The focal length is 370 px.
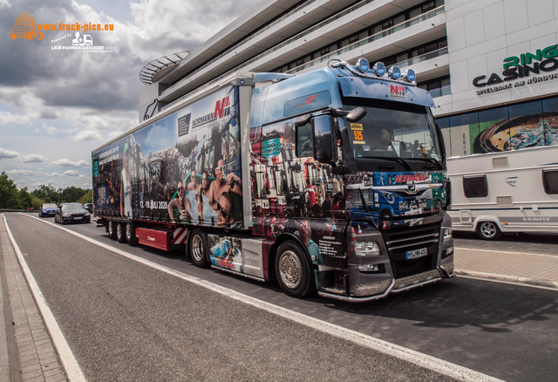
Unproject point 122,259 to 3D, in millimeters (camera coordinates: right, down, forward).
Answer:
(-4260, 1863, 10039)

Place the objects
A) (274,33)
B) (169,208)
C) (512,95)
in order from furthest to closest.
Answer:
(274,33), (512,95), (169,208)

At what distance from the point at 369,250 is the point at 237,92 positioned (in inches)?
146

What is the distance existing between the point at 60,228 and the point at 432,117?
75.6ft

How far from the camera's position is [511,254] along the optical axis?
8328 mm

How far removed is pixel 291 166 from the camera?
219 inches

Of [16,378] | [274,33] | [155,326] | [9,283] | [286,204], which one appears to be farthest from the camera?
[274,33]

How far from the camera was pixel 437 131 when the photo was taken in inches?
238

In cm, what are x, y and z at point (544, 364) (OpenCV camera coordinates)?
(237, 155, 329)

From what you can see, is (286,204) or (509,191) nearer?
(286,204)

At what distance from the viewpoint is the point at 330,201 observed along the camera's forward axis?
16.4ft

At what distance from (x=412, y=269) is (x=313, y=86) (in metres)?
3.00

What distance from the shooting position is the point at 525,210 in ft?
36.0

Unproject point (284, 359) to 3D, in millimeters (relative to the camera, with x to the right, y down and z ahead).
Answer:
(56, 1659, 3627)

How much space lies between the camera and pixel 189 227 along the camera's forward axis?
29.5ft

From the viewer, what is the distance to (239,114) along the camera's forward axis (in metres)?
6.62

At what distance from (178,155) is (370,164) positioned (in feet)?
17.5

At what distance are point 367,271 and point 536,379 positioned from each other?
2.06 meters

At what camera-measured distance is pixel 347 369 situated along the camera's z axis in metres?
3.37

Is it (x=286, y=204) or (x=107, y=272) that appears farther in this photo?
(x=107, y=272)

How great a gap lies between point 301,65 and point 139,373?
31.8 meters

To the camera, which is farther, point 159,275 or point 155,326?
point 159,275

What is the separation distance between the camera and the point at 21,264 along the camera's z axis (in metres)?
9.95
